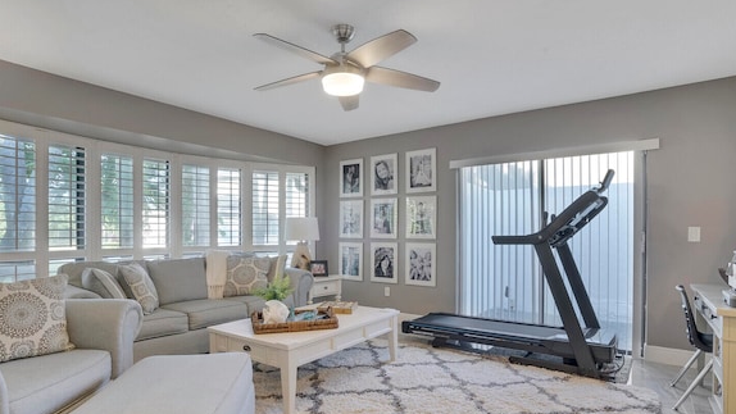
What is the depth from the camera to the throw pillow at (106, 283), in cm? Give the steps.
Edges: (81, 275), (127, 296)
True size across the line of sight ≈ 38.5 cm
Apparent size = sqrt((127 - 81)^2 + (296 - 275)^2) = 51 px
Focal length ≈ 420 px
Distance from the camera = focal length * true size / apparent size = 420 * 38.5 / 51 = 317.1 cm
